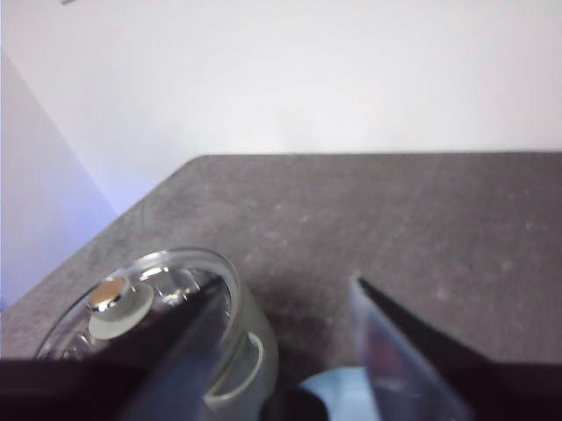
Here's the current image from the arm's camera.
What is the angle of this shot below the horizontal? 33°
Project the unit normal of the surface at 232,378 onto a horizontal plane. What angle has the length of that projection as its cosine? 20°
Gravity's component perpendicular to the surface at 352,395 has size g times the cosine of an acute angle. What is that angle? 32°
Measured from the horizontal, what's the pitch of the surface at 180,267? 70°
